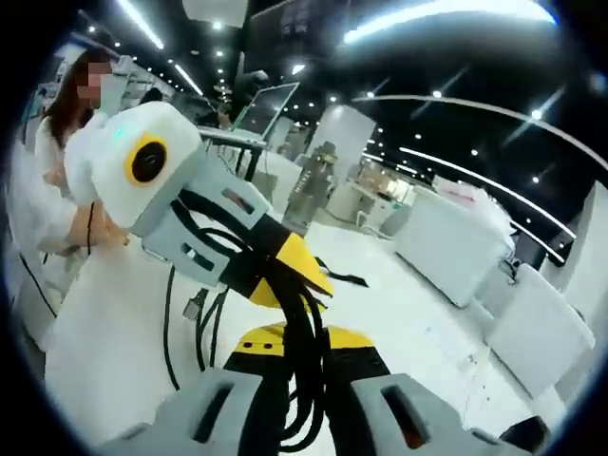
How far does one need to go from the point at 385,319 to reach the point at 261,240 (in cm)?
31.0

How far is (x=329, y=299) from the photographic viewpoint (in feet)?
1.068

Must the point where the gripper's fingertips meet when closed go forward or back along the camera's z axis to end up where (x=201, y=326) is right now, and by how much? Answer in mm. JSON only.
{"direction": "forward", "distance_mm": 47}

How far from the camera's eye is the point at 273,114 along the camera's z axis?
0.593m

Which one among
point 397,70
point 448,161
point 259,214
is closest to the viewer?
point 259,214

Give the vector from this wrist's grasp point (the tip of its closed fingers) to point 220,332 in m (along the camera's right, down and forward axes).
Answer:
(-0.113, 0.059, 0.057)

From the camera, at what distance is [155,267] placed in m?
0.209

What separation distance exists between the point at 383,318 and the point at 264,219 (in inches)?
12.25

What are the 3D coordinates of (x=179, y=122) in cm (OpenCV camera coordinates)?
(-7.3, -5.8, 8.0)

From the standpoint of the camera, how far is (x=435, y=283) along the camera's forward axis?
573mm

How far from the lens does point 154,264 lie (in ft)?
0.698

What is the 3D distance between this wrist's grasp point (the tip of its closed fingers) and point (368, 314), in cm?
23.7

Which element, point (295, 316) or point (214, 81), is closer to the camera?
point (295, 316)

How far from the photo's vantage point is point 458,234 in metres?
0.515

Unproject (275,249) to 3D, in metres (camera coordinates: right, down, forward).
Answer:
(-0.023, 0.013, 0.122)

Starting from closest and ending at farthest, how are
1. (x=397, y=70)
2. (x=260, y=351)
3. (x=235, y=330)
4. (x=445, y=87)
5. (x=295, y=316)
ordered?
1. (x=260, y=351)
2. (x=295, y=316)
3. (x=235, y=330)
4. (x=445, y=87)
5. (x=397, y=70)

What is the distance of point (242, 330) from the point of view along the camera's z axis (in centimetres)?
20.1

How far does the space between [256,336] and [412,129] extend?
17.696ft

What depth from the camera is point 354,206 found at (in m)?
3.677

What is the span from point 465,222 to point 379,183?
3929 millimetres

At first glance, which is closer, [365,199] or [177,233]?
[177,233]

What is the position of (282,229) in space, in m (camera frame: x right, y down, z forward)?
(-0.019, 0.001, 0.127)

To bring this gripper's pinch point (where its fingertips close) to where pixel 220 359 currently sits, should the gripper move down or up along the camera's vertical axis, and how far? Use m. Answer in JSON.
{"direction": "down", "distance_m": 0.075}

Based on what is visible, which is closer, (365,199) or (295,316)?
(295,316)

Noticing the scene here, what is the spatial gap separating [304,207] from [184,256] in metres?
0.372

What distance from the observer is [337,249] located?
551mm

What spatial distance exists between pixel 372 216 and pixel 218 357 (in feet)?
9.850
